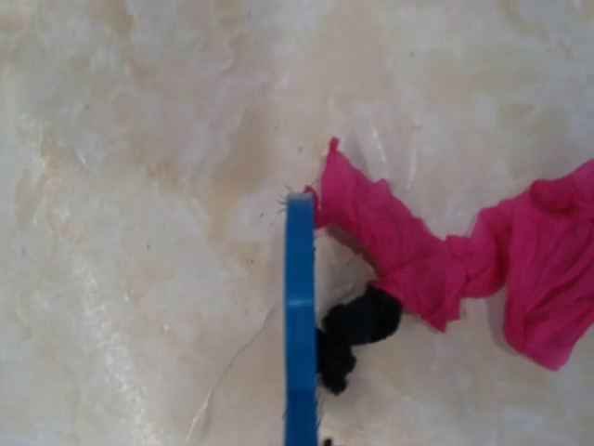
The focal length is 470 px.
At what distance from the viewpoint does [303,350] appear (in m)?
0.116

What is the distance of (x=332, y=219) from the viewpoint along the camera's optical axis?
0.210 meters

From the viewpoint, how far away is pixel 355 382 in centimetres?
21.1

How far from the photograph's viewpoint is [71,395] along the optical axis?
0.208m

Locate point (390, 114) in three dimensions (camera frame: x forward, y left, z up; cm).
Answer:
(21.9, -4.6, 5.1)

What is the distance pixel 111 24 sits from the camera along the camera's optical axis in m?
0.220

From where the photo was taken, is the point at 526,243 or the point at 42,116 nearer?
the point at 526,243

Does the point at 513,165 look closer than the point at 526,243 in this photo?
No

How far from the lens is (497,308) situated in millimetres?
214

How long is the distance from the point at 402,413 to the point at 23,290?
19.1 centimetres

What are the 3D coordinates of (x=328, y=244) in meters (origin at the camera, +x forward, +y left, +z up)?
(0.215, -0.016, -0.010)

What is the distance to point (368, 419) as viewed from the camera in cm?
21.0

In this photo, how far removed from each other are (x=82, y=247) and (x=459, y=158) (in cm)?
18.5

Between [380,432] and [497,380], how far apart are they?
0.062 m

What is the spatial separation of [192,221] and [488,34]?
17.5cm

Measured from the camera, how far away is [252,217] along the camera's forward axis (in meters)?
0.215

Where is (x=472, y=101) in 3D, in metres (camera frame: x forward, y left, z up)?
(0.221, -0.089, 0.060)

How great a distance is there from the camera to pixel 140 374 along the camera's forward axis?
209 mm

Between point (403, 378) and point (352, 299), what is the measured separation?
0.045 metres
